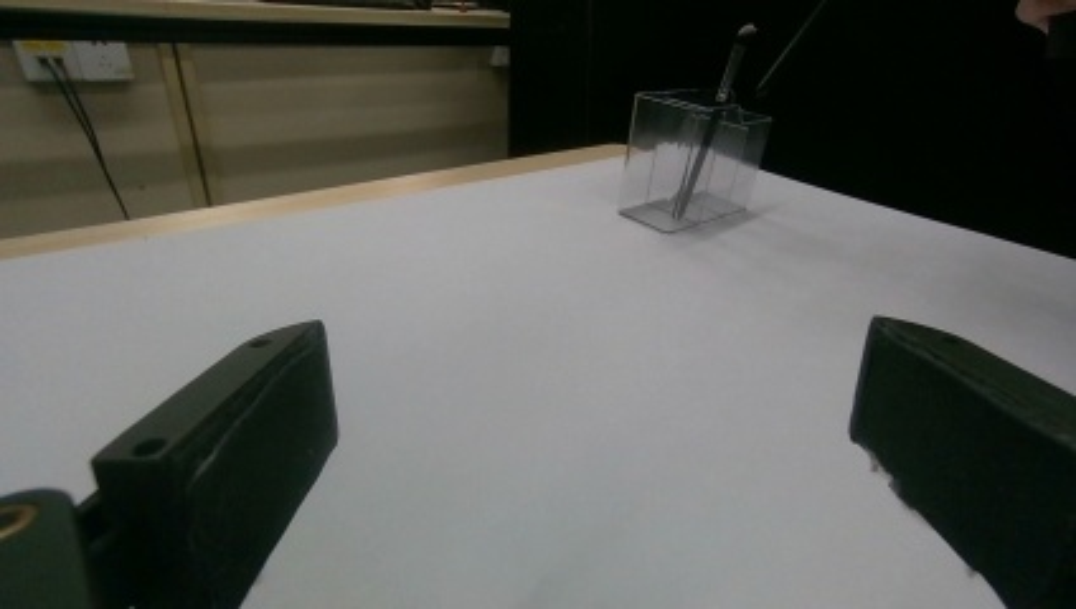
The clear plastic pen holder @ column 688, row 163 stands 99mm high.
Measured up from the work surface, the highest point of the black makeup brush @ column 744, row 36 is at 154mm.
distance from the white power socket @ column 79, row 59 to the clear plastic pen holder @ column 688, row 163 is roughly 1300mm
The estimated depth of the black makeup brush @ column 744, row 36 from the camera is 397mm.
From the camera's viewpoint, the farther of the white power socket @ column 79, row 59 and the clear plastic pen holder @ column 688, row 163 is the white power socket.
